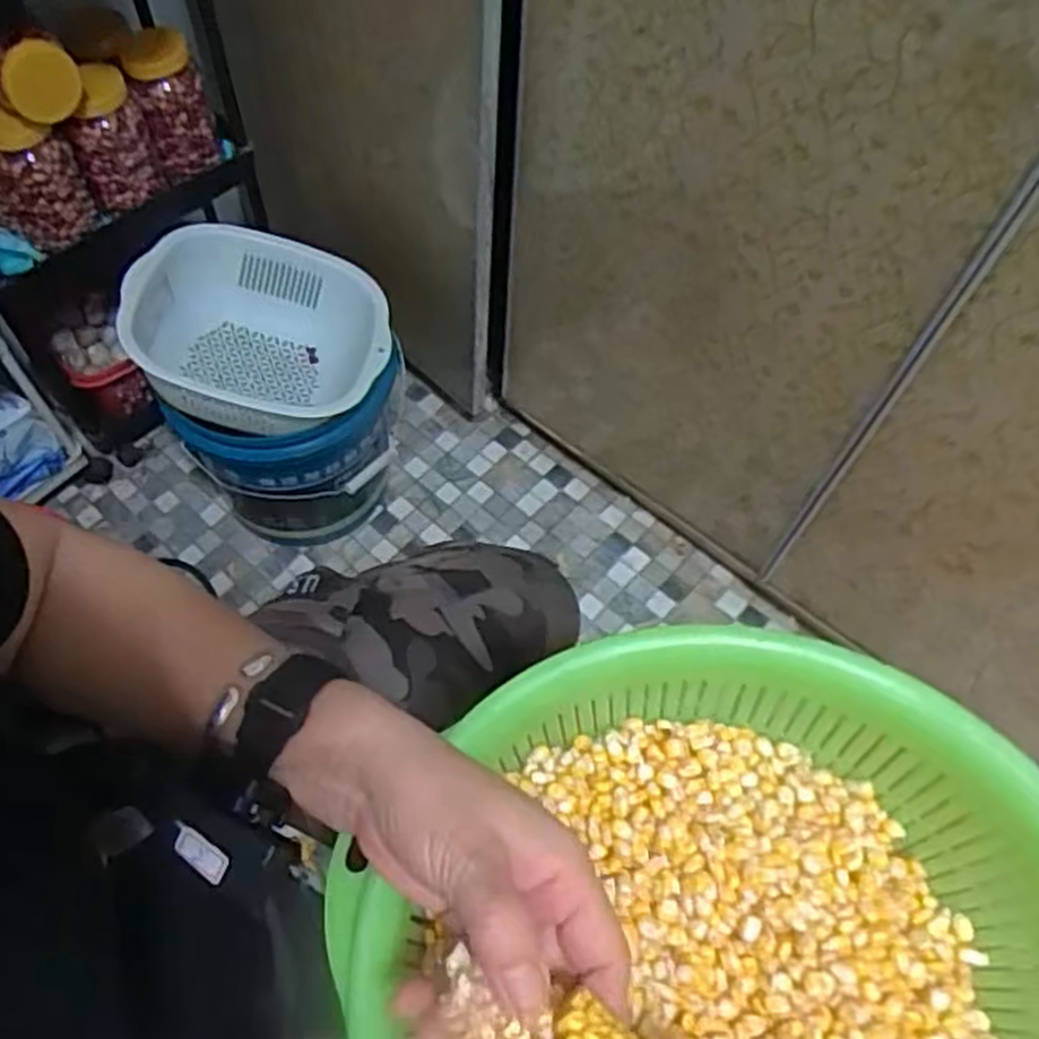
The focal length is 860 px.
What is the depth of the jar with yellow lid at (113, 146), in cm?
94.8
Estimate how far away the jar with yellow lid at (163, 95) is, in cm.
97.7
